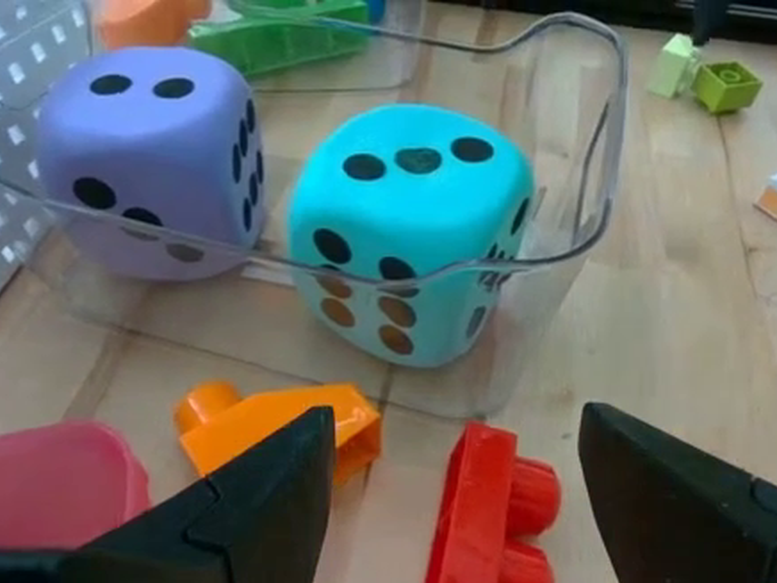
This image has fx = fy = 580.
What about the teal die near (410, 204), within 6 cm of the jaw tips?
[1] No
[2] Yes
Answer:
1
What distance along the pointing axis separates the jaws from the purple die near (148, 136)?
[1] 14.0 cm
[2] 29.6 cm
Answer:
1
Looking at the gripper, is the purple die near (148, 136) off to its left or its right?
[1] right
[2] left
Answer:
2
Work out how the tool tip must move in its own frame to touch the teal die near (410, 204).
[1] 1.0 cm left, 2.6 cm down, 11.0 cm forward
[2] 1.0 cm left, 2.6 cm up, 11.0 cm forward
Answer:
2
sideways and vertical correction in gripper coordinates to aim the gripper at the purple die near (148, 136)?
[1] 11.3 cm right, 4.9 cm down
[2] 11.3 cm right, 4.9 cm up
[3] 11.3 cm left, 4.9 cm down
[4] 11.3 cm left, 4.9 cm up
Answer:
4
